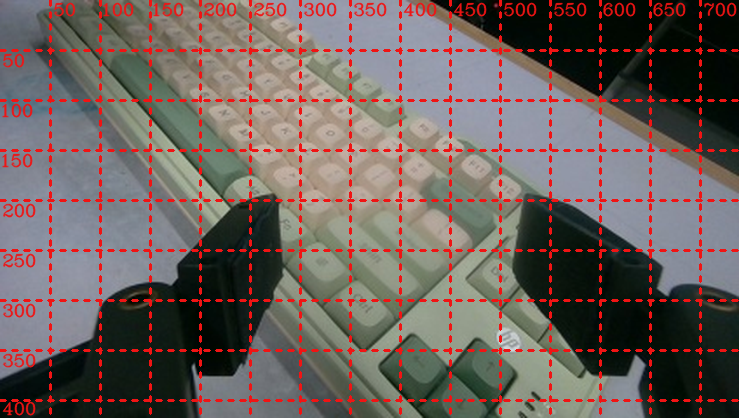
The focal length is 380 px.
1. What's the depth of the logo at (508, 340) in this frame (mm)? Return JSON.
{"estimate_mm": 153}
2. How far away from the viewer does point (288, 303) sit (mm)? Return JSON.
{"estimate_mm": 147}
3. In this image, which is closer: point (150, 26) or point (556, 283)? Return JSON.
{"estimate": "point (556, 283)"}
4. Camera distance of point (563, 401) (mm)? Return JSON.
{"estimate_mm": 141}
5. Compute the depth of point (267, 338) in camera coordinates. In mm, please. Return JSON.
{"estimate_mm": 156}
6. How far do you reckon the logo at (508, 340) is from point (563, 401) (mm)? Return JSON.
{"estimate_mm": 28}
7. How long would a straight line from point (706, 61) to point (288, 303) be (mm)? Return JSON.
{"estimate_mm": 1634}
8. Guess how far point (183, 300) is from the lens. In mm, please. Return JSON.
{"estimate_mm": 67}
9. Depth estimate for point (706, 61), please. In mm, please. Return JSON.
{"estimate_mm": 1217}
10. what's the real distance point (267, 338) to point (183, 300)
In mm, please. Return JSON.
{"estimate_mm": 96}
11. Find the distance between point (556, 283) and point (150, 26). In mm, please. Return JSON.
{"estimate_mm": 279}
